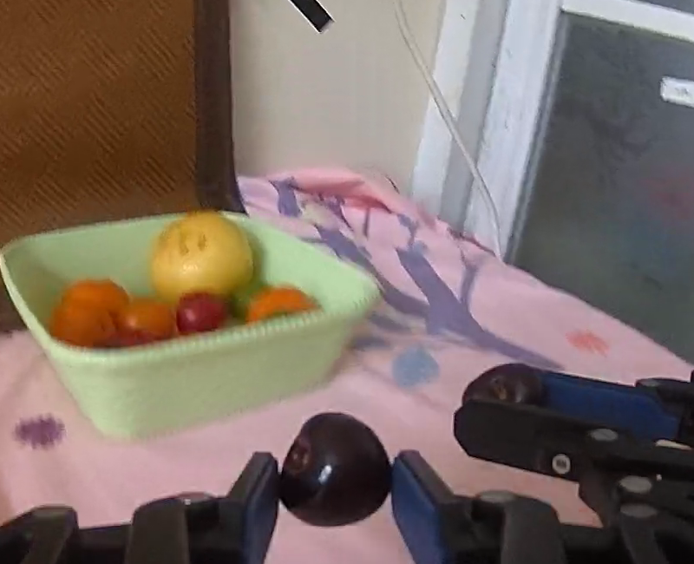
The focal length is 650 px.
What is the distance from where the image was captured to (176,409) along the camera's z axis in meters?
0.277

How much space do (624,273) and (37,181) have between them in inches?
19.68

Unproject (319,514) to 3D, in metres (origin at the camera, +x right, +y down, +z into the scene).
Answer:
(-0.006, 0.052, 0.139)

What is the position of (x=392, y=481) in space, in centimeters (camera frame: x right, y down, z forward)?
(1.1, 4.6, 14.5)

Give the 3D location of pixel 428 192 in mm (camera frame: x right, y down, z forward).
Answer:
(88, -98, 695)

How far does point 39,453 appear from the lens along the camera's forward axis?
25.4 cm

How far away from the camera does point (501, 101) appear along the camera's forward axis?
616 millimetres

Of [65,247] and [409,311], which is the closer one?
[65,247]

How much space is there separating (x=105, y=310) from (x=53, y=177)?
0.155 meters

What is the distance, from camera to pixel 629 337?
44.5 centimetres

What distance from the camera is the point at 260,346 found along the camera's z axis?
0.284 metres

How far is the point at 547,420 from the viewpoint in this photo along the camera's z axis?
162 mm

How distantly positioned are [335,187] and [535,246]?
21.1 centimetres

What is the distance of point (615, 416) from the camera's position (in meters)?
0.184

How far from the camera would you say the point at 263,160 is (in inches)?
22.25

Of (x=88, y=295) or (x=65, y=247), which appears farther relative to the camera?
(x=65, y=247)

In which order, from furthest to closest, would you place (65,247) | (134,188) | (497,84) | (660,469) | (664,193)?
(497,84) → (664,193) → (134,188) → (65,247) → (660,469)

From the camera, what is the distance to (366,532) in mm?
242

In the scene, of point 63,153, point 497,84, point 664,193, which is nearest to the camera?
point 63,153

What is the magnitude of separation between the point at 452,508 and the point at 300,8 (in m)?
0.501

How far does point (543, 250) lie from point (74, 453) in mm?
495

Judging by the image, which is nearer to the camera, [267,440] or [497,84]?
[267,440]

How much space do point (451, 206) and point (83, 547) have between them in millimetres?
631
